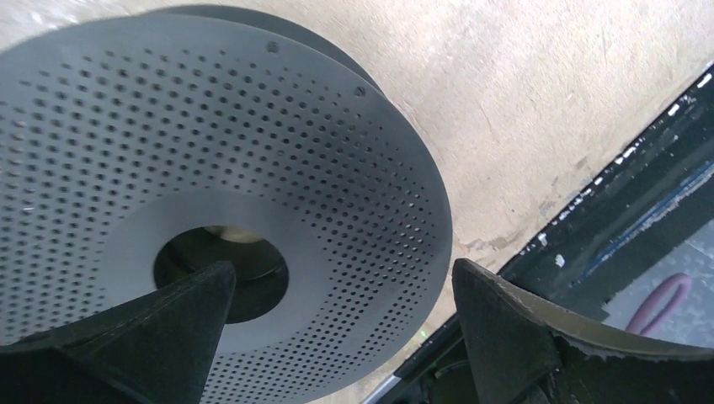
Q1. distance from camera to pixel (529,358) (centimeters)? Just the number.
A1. 8.3

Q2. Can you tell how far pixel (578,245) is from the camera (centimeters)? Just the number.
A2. 26.6

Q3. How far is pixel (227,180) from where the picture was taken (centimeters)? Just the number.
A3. 12.7

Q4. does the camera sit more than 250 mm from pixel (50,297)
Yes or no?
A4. No

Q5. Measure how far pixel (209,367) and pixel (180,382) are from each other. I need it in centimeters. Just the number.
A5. 2.0

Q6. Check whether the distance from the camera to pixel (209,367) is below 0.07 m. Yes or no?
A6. No

